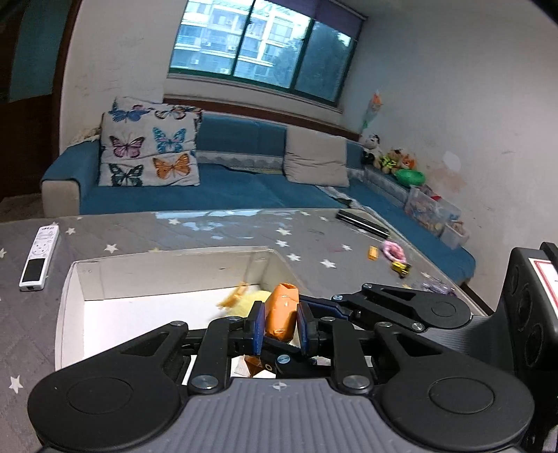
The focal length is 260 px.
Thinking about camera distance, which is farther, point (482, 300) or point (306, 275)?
point (482, 300)

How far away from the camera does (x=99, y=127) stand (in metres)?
1.234

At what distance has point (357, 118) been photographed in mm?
2574

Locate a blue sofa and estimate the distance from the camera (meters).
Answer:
[243, 188], 1.573 meters

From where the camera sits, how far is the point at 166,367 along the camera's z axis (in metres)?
0.068

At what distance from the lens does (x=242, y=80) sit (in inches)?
86.17

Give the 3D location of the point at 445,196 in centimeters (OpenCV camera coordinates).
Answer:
(139.9, -42.3, 187.1)

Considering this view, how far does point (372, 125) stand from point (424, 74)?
2.737ft

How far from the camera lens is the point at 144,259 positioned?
28.6 centimetres

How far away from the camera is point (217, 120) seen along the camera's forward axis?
1.626 meters

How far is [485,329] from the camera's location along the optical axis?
115mm

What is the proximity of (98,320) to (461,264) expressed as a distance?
6.414 feet

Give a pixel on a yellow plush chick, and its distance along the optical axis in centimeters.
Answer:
(243, 301), 29.2 centimeters

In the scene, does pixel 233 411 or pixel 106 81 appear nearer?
pixel 233 411

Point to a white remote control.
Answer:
[39,258]

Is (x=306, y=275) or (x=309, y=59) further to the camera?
(x=309, y=59)

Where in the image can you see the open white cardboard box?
[70, 313]

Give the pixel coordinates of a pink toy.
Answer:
(394, 250)

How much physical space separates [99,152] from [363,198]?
191.5 cm

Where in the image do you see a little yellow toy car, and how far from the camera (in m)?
(400, 269), 0.544 m

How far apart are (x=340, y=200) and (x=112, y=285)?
1713mm

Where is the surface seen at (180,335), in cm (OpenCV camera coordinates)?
(-3.7, 3.3, 8.7)

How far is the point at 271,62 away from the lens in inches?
87.59
